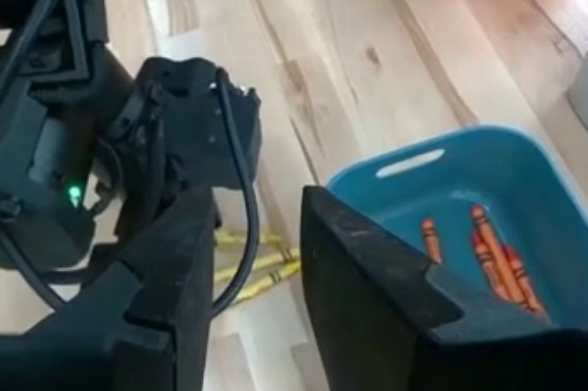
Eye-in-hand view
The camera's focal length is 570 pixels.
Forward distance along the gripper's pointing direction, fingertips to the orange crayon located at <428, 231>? 9.9 in
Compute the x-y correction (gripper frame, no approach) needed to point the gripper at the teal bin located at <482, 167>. 6.7 in right; 4.2 in down
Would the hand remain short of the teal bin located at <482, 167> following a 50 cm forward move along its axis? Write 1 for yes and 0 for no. 0
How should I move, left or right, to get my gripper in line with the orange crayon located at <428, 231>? right
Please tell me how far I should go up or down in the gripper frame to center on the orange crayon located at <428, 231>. 6.2 in down
